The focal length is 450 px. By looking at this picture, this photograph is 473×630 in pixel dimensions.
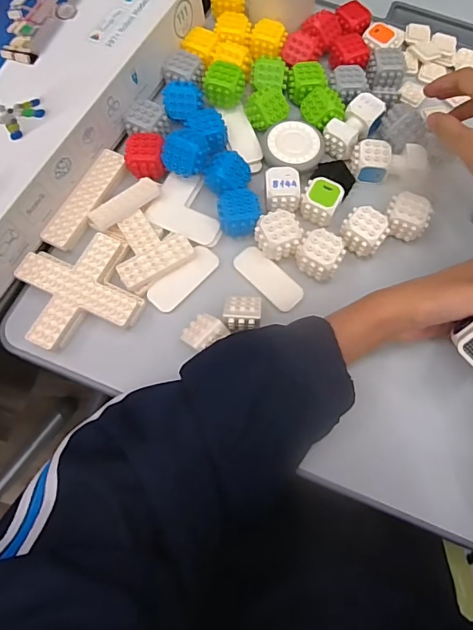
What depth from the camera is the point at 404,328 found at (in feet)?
1.063

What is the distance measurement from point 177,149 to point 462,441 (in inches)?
13.18

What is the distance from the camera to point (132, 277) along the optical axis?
372mm

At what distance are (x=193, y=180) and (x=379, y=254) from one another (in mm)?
185

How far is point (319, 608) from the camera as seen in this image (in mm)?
349

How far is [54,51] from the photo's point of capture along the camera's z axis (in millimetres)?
398

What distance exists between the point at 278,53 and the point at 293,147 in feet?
0.411

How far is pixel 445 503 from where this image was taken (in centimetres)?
33.5

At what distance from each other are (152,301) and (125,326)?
2.9 cm

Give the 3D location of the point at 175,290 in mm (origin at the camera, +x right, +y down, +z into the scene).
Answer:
(-51, -22, 383)

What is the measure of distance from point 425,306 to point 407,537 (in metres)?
0.195

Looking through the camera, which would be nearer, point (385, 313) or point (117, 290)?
point (385, 313)

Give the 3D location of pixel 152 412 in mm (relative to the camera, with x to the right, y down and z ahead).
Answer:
(-55, 63, 308)

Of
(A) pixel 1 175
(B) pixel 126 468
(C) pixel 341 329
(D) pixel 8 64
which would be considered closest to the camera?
(B) pixel 126 468

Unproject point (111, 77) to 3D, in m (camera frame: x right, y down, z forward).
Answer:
(-0.110, -0.211, 0.387)

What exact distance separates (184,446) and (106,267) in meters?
0.168

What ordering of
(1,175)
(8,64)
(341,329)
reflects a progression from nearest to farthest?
(341,329) < (1,175) < (8,64)

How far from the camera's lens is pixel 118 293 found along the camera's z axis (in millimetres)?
370

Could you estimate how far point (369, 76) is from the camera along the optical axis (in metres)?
0.444

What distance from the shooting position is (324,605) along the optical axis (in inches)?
13.82

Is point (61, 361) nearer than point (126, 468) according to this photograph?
No

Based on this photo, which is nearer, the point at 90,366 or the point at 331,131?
the point at 90,366

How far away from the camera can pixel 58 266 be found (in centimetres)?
37.8
